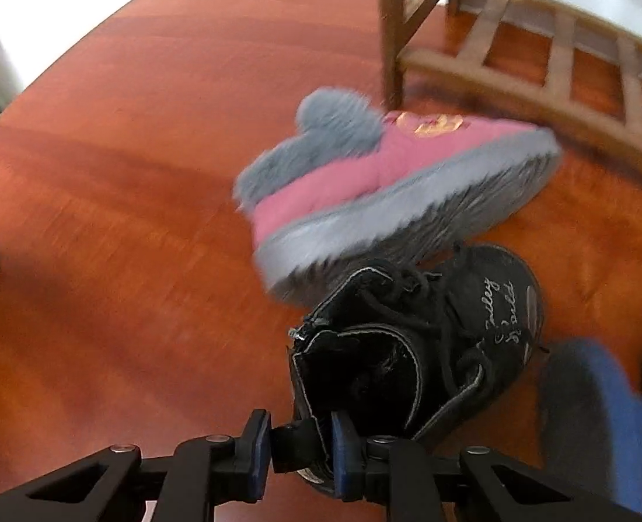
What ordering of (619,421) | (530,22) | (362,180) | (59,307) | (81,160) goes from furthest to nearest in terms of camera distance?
(530,22)
(81,160)
(59,307)
(362,180)
(619,421)

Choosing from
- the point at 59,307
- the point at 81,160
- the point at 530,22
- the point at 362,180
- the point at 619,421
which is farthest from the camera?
the point at 530,22

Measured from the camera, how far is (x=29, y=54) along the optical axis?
0.90 metres

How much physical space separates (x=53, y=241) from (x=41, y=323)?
0.08m

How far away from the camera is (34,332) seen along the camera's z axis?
0.27 meters

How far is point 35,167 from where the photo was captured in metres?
0.38

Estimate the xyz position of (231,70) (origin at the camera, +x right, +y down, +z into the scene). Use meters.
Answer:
(-0.089, -0.197, 0.408)

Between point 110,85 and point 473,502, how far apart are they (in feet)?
1.70

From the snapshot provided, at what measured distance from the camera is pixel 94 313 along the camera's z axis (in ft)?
0.90

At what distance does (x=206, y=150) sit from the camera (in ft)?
1.14

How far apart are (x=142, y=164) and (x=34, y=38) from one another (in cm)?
90.6

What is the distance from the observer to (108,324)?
270mm

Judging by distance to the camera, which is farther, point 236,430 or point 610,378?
point 236,430

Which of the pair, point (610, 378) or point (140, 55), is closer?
point (610, 378)

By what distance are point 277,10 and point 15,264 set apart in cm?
41.3

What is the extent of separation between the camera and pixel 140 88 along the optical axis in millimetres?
417

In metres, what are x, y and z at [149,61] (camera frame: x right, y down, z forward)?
(-0.198, -0.243, 0.448)

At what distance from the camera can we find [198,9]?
0.51 meters

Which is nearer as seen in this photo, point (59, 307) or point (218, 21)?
point (59, 307)

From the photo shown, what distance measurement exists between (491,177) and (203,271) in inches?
7.50

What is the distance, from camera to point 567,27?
0.35 meters

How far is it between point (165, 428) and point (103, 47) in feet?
1.73

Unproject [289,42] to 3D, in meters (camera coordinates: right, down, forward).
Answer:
(-0.031, -0.237, 0.426)
